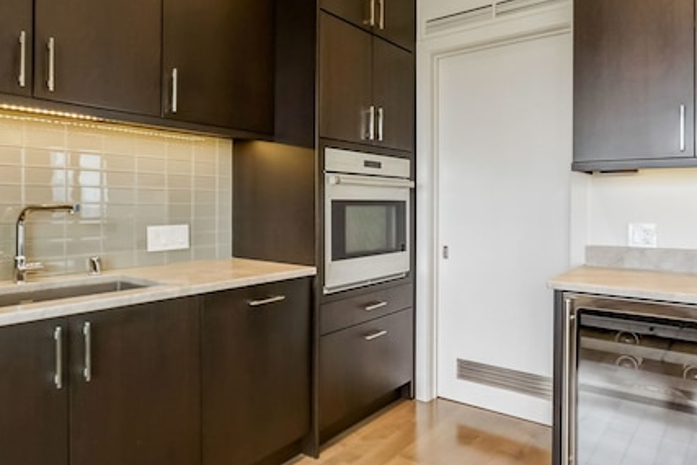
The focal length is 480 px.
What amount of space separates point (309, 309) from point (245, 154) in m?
0.91

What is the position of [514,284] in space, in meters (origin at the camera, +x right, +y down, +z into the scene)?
(0.99, 0.31, 2.78)

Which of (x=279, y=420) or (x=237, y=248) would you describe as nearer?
(x=279, y=420)

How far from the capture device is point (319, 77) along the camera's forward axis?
2.31 metres

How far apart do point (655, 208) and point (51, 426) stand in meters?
2.52

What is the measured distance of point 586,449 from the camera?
1.88 meters

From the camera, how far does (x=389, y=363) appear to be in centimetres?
287

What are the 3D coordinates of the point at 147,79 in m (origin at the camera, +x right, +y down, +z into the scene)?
(-0.81, -0.63, 1.99)

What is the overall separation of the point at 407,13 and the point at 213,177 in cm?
156

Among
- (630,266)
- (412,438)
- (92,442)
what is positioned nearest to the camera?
(92,442)

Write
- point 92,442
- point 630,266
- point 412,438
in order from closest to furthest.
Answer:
point 92,442
point 630,266
point 412,438

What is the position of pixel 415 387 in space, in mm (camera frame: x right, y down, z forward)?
(440, 993, 3113)

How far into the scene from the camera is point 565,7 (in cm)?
238

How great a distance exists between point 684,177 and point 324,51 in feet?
5.89

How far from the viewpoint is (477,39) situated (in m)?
2.71

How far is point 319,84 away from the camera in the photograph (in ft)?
7.58

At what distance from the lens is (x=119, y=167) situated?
226cm

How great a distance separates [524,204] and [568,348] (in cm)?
106

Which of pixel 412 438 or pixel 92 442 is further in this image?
pixel 412 438

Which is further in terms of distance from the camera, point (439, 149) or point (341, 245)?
point (439, 149)

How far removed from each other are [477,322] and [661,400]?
50.1 inches

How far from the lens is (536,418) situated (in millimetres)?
2725

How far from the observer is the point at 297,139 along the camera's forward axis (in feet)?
7.83
